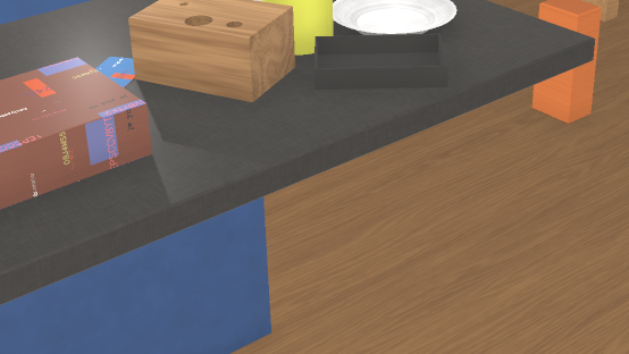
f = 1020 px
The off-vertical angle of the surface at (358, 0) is 64°.
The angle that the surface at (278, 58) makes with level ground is 90°.
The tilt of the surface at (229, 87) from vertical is 0°.
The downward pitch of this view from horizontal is 30°.
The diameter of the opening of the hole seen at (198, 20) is 30 mm.
